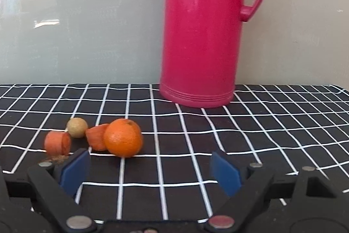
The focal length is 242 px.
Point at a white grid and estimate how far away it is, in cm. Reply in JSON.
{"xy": [287, 135], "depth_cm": 30.7}
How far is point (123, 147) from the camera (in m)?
0.246
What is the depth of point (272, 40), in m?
0.476
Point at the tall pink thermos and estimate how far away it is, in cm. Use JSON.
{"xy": [205, 5], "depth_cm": 33.3}
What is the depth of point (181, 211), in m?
0.193
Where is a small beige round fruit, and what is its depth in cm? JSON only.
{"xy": [76, 127], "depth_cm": 27.8}
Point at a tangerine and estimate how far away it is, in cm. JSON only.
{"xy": [123, 137], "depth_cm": 24.6}
